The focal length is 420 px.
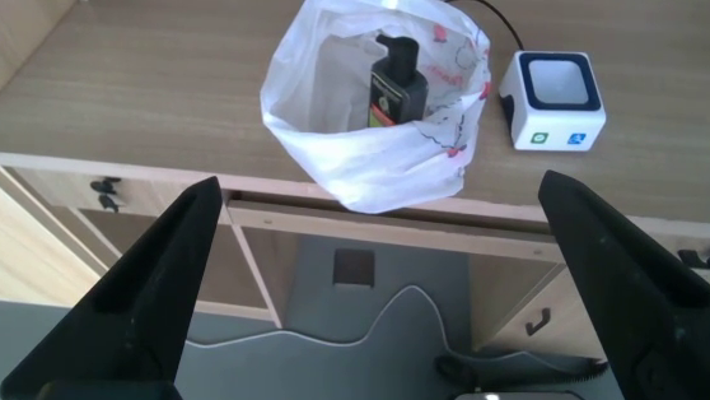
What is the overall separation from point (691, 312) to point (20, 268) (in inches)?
42.97

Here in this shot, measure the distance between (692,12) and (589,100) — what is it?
15.87 inches

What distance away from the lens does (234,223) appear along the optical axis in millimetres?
620

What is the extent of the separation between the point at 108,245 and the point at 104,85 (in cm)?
33.1

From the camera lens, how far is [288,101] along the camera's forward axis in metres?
0.46

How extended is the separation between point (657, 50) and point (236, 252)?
936 mm

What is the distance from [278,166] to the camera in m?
0.50

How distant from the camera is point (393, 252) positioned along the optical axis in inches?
48.61

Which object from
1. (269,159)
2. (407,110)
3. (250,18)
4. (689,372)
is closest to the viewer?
(689,372)

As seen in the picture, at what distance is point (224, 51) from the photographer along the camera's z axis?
2.048 ft

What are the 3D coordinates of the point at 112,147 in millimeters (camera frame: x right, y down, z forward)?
(-299, -65, 510)

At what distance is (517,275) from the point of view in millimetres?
820

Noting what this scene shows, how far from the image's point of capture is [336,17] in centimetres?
57.1

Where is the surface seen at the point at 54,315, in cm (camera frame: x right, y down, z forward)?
(-81.9, 31.4, 111.1)

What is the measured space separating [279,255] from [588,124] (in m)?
0.68

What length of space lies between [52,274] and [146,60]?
549mm

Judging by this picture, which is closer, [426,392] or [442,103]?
[442,103]

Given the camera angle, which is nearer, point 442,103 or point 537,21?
point 442,103

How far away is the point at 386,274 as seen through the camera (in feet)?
3.91

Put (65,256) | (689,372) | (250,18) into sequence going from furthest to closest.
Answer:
(65,256) > (250,18) > (689,372)

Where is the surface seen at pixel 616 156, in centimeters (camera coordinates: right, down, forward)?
(32.4, -5.4, 53.6)

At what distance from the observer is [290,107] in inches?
18.32

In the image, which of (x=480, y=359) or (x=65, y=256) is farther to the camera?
(x=480, y=359)
